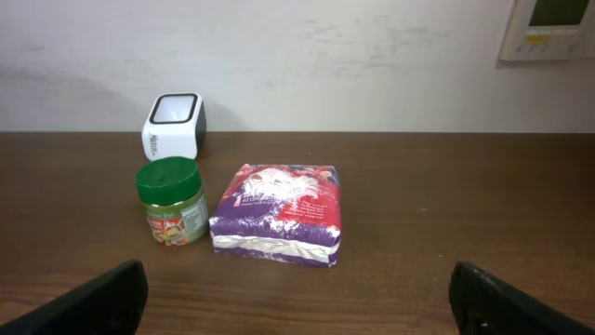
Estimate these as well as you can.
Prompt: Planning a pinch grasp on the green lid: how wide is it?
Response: 6.2 cm.

